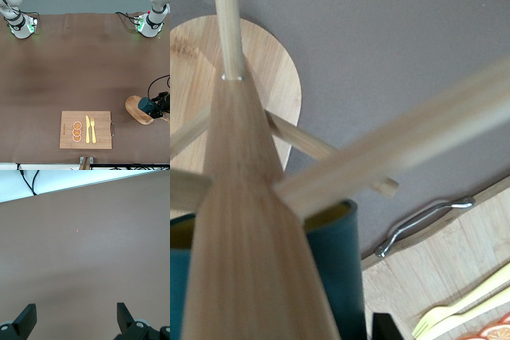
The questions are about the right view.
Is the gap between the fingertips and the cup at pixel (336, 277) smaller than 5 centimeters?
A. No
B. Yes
A. No
